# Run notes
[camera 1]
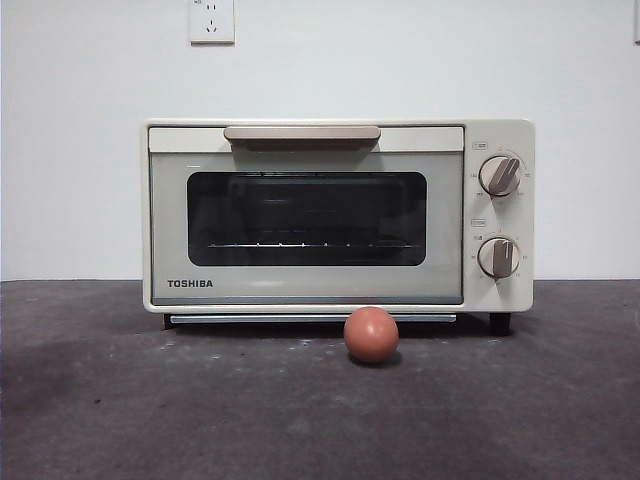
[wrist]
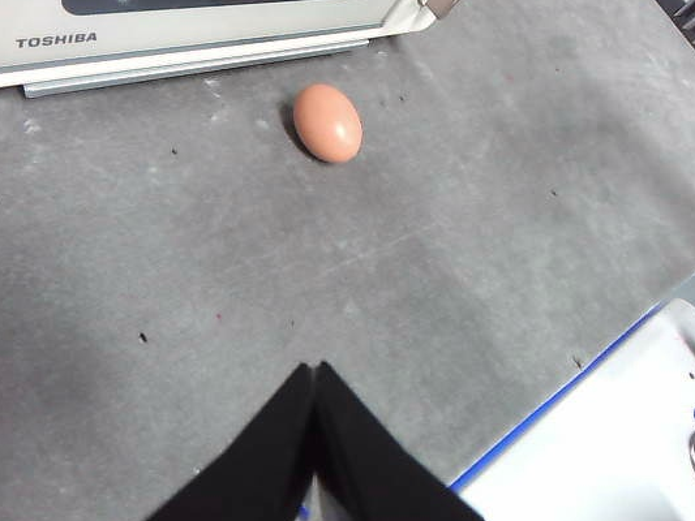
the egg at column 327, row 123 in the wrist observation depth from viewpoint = 40.3 cm
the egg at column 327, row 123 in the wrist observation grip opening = 4.8 cm
